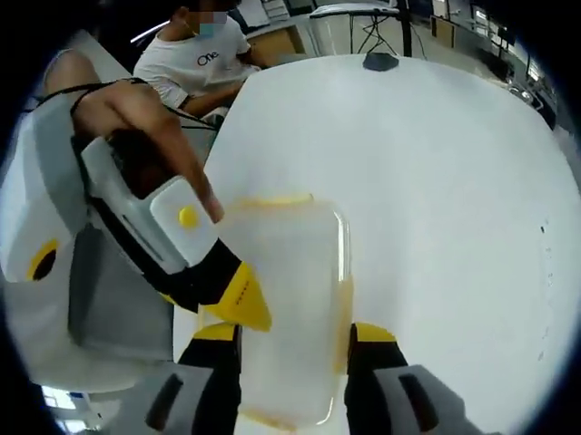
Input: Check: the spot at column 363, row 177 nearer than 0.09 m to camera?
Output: nope
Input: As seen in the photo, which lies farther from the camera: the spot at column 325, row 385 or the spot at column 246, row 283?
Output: the spot at column 325, row 385
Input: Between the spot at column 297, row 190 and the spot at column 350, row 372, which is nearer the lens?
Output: the spot at column 350, row 372
